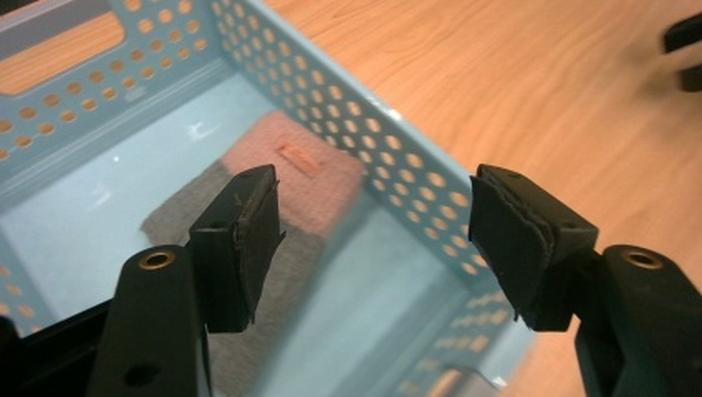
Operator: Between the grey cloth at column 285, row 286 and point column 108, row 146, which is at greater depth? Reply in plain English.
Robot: I'd go with point column 108, row 146.
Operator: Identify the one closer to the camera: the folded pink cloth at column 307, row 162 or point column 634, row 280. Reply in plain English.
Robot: Point column 634, row 280 is closest.
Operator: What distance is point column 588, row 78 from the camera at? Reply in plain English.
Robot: 32 cm from the camera.
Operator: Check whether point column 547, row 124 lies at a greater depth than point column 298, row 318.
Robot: Yes.
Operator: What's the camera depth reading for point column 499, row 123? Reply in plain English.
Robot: It's 29 cm away.
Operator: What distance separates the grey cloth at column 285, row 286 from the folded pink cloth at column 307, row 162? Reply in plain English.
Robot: Around 7 cm.
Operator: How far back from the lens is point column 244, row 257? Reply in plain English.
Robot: Approximately 8 cm.
